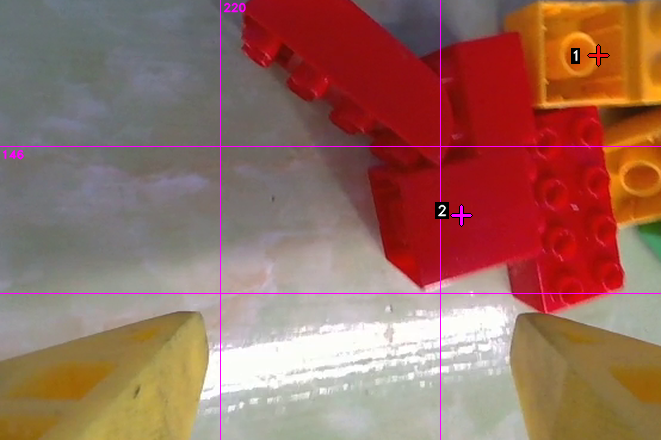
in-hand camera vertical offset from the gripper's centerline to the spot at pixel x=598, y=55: up: 29 millimetres
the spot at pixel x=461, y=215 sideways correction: right: 28 millimetres
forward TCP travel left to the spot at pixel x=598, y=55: 80 millimetres
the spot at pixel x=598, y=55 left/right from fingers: right: 76 millimetres
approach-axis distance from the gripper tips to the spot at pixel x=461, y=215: 36 millimetres
